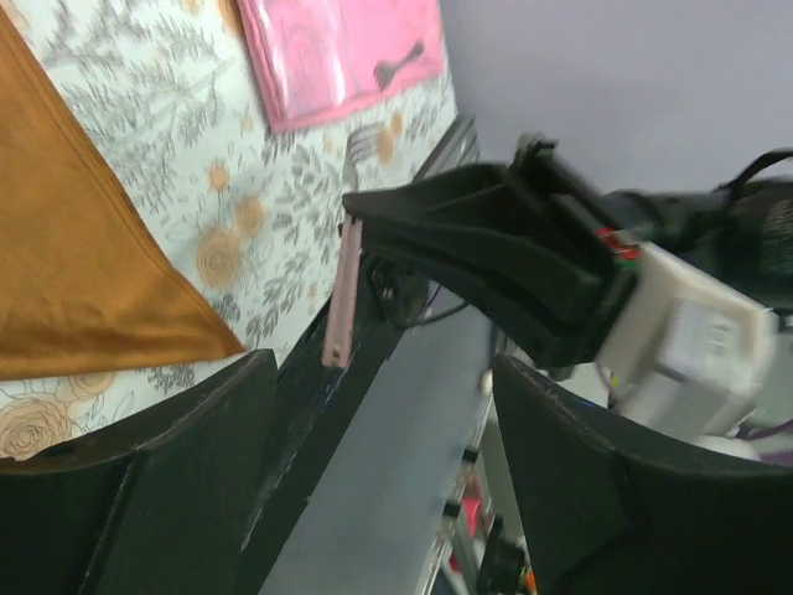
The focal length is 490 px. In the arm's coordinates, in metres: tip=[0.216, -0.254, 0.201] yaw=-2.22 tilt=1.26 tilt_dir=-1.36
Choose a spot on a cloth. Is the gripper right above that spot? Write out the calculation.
Cloth: pixel (94, 300)
Spot straight below the gripper: (48, 325)
Gap right in the picture ≈ 0.024 m
Gap up in the picture ≈ 0.010 m
Picture right, in the arm's axes = (cos(yaw), sin(yaw)) = (cos(-2.22), sin(-2.22)) = (-0.605, -0.797)
Picture up, in the arm's axes = (-sin(yaw), cos(yaw)) = (0.797, -0.605)
Move = gap right · picture right + gap up · picture up = 0.024 · (-0.605, -0.797) + 0.010 · (0.797, -0.605) = (-0.007, -0.025) m
New position = tip + move = (0.216, -0.254) + (-0.007, -0.025) = (0.209, -0.279) m
Distance to move = √((-0.007)² + (-0.025)²) = 0.026 m
Lined up (within 0.02 m)? 0.026 ≥ 0.02, so no
